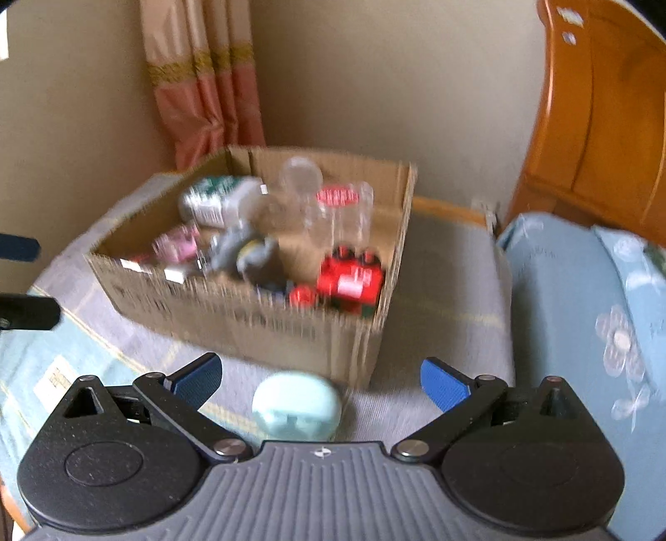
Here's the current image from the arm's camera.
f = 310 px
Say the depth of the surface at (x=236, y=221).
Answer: ~30.4 centimetres
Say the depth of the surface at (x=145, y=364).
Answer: ~23.0 centimetres
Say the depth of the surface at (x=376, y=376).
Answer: ~22.8 centimetres
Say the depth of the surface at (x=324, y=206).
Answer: ~29.4 centimetres
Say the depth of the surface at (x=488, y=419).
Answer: ~7.0 centimetres
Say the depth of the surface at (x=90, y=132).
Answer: ~46.4 centimetres
